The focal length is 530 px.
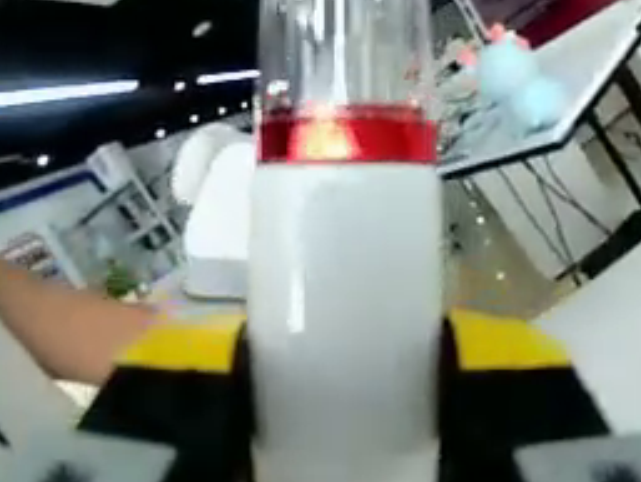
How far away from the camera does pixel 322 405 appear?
98 millimetres

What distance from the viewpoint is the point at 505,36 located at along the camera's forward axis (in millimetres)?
464

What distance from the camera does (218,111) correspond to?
19.416 ft

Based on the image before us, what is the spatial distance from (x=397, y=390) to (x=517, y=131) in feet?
1.592

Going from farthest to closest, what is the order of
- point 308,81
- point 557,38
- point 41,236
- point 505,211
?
point 41,236
point 505,211
point 557,38
point 308,81

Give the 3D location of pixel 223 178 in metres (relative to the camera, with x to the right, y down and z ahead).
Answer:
(-0.038, -0.024, 0.201)

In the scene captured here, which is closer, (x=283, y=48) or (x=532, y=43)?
(x=283, y=48)

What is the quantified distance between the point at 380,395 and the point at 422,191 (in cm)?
4.0

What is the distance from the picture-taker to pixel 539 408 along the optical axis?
0.081 m

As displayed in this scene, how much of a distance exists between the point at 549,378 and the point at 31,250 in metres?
5.085

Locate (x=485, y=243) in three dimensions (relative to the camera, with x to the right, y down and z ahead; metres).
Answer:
(0.880, 0.041, 2.749)

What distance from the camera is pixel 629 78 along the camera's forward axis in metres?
0.686

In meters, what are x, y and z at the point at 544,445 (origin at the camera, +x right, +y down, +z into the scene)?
(0.032, 0.033, 0.070)

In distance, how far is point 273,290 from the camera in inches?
3.87

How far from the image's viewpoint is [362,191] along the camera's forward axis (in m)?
0.092

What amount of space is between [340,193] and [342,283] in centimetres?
1.6

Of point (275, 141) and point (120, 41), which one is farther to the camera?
point (120, 41)

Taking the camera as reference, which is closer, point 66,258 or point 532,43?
point 532,43

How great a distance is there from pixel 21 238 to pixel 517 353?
5.109 meters

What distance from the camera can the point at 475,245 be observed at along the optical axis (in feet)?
9.250

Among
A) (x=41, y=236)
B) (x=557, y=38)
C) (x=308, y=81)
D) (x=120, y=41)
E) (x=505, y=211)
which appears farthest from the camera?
(x=41, y=236)

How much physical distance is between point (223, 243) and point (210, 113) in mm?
6038

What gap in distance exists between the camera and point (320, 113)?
0.297ft
